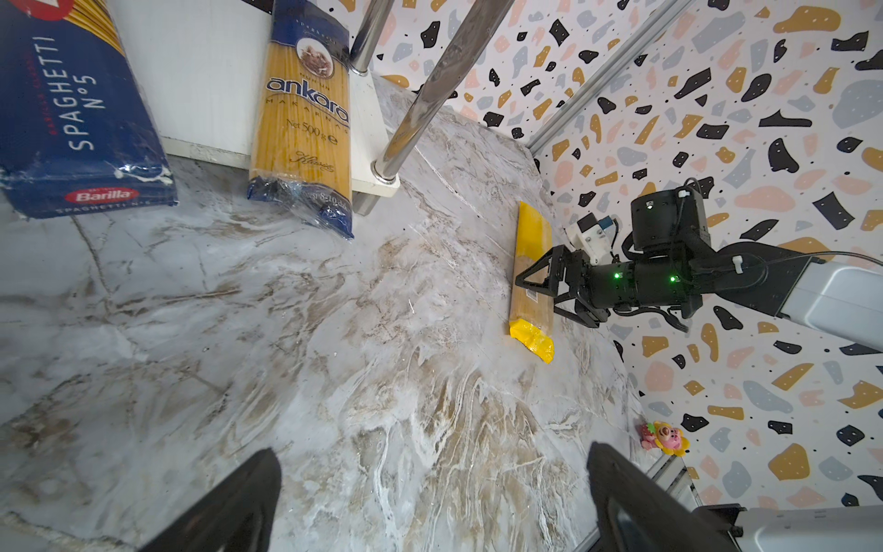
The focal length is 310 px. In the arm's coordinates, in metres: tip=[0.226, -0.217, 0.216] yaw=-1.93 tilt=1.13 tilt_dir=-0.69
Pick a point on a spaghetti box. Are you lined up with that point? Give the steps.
Spaghetti box: pixel (81, 150)
Going straight down, the gripper lands at: (277, 489)
Error right in the image ≈ -0.154 m
Error up in the image ≈ 0.140 m
Image right, in the arm's axes = (cos(yaw), sin(yaw)) = (cos(-1.93), sin(-1.93)) = (-0.352, -0.936)
Image up, in the arm's axes = (-sin(yaw), cos(yaw)) = (0.936, -0.352)
Move = error right × image right + error up × image up = -0.154 × (-0.352, -0.936) + 0.140 × (0.936, -0.352) = (0.185, 0.095) m
Goal = tip + move = (0.226, -0.217) + (0.185, 0.095) = (0.411, -0.122) m
Distance to move = √(0.185² + 0.095²) = 0.208 m
Lined up (within 0.02 m)? 0.208 ≥ 0.02, so no
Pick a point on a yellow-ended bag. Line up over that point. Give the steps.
Yellow-ended bag: pixel (531, 313)
Going straight down, the gripper lands at: (277, 489)
Error right in the image ≈ 0.311 m
Error up in the image ≈ 0.221 m
Image right, in the arm's axes = (cos(yaw), sin(yaw)) = (cos(-1.93), sin(-1.93)) = (-0.352, -0.936)
Image up, in the arm's axes = (-sin(yaw), cos(yaw)) = (0.936, -0.352)
Move = error right × image right + error up × image up = 0.311 × (-0.352, -0.936) + 0.221 × (0.936, -0.352) = (0.097, -0.369) m
Goal = tip + move = (0.226, -0.217) + (0.097, -0.369) = (0.323, -0.586) m
Distance to move = √(0.097² + (-0.369)²) = 0.382 m
Already lined up (within 0.02 m)? 0.382 ≥ 0.02, so no
